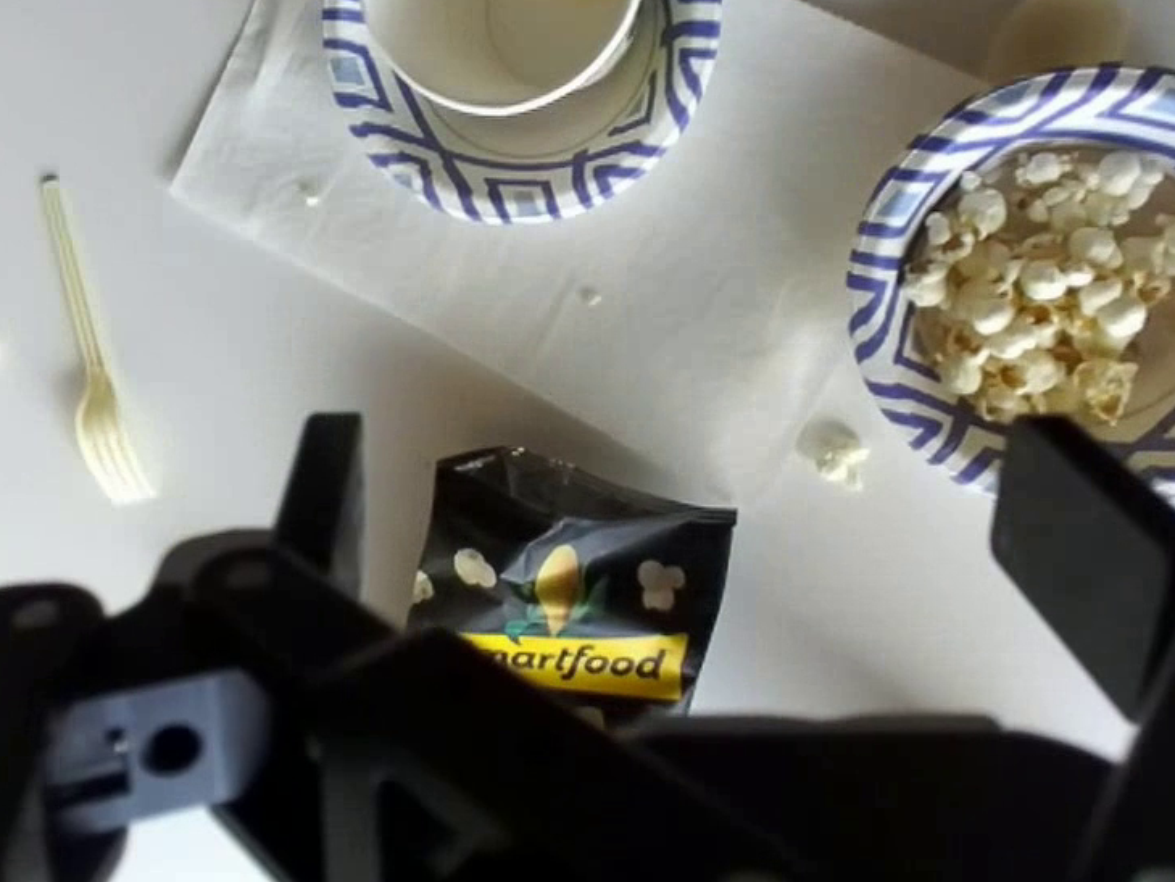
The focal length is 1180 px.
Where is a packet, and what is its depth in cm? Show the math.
Position in the image: (571, 566)
Endpoints: (424, 546), (712, 631)
Size in the image = sqrt((712 - 424)^2 + (631 - 546)^2) = 300 px
Actual size: about 11.4 cm
Distance from the camera = focal length * actual size / size in the image = 1180 * 11.4 / 300 = 44.8 cm
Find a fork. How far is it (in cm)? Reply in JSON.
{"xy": [99, 416], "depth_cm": 53.5}
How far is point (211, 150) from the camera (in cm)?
51.1
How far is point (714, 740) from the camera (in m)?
0.096
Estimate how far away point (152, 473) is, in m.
0.541
